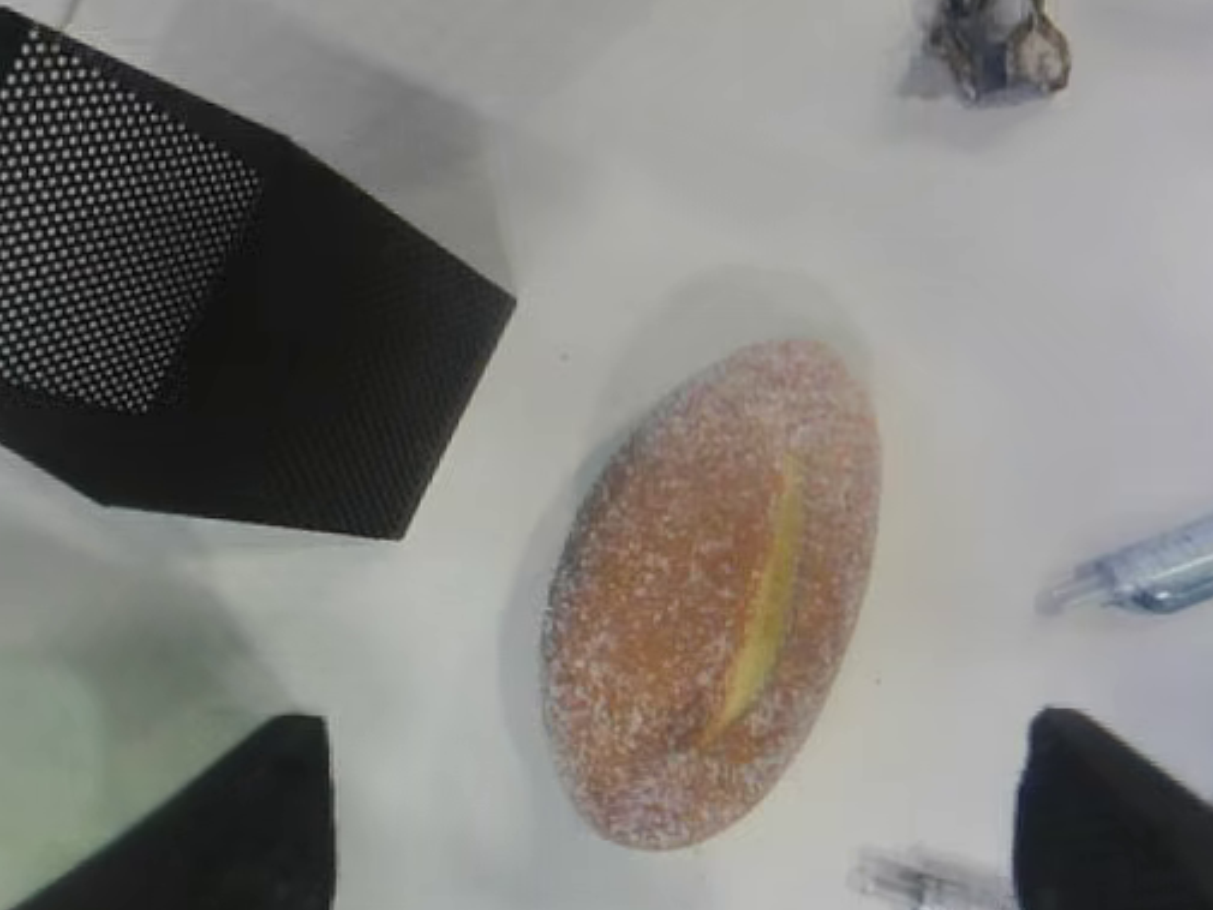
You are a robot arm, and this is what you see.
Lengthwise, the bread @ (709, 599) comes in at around 11.2 centimetres.
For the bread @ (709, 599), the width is 5.9 centimetres.
